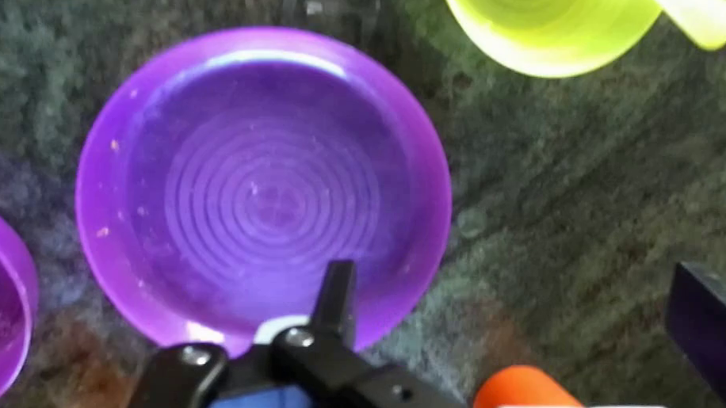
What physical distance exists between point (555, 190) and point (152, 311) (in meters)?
0.237

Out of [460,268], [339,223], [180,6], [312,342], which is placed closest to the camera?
[312,342]

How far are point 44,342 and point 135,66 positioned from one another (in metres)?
0.157

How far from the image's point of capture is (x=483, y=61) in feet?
1.033

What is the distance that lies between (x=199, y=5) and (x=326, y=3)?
0.061 metres

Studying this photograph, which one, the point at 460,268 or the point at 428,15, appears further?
the point at 460,268

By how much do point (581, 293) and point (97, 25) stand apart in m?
0.310

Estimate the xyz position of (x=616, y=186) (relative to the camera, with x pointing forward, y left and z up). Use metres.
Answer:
(0.347, -0.155, 0.011)

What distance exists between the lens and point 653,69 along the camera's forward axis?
0.330 m

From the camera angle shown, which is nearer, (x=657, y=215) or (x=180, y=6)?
(x=180, y=6)

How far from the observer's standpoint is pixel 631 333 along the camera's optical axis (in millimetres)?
379

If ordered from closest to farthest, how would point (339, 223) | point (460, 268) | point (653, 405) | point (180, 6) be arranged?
point (180, 6) < point (339, 223) < point (460, 268) < point (653, 405)

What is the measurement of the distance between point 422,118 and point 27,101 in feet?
0.626

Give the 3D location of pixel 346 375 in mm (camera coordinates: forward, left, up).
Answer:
(98, 3, -29)

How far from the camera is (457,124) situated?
32.2 cm

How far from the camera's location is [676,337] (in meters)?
0.151

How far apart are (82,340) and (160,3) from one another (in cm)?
18.4

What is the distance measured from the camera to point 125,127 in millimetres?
289

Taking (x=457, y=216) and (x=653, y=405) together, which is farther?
(x=653, y=405)

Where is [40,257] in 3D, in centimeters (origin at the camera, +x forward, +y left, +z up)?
(31.1, 16.5, -2.8)

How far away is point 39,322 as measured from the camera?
0.321 m

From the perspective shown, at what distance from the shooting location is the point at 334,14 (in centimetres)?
29.9

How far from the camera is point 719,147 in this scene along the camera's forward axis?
0.349 metres
